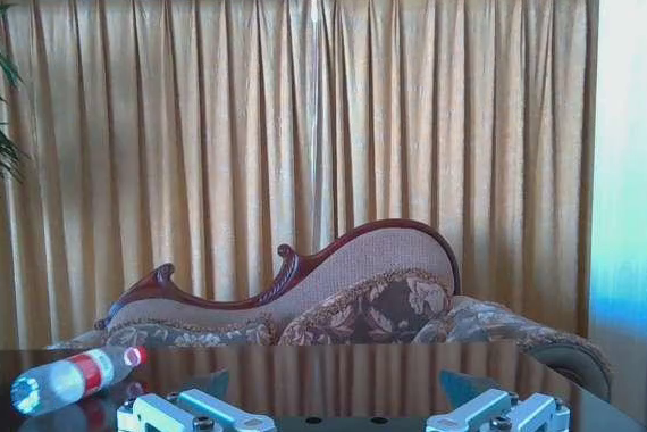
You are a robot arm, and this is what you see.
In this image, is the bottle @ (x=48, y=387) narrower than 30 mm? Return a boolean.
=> false
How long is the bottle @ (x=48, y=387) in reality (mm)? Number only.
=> 206
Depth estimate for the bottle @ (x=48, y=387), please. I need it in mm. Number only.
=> 575
